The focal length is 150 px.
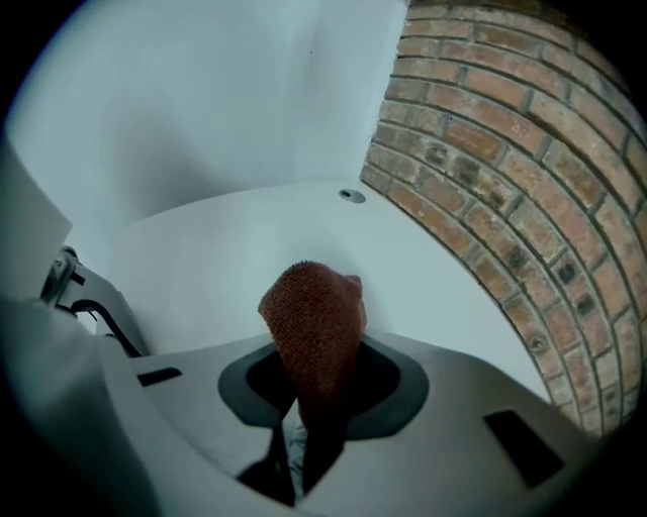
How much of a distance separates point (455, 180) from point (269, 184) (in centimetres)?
40.6

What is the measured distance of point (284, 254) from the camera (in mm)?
215

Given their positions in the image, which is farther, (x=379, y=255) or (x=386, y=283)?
(x=379, y=255)

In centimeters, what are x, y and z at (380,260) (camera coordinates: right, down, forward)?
(9.1, 0.9, 23.7)

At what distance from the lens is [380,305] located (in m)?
0.19

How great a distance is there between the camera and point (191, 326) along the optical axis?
13.0cm

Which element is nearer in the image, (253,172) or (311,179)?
(253,172)

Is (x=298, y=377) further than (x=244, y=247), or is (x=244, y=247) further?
(x=244, y=247)

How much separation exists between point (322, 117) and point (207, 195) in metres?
0.32

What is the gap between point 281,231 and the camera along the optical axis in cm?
24.5

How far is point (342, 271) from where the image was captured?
21.2cm

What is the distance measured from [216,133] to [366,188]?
1.274ft

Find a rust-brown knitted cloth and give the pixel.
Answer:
(312, 324)

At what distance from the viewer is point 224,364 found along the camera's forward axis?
120 millimetres

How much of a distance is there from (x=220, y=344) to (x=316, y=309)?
0.14m

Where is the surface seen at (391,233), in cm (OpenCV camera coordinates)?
(13.4, -4.1, 28.9)

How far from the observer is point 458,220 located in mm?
247

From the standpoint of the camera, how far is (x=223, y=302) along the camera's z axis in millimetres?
157
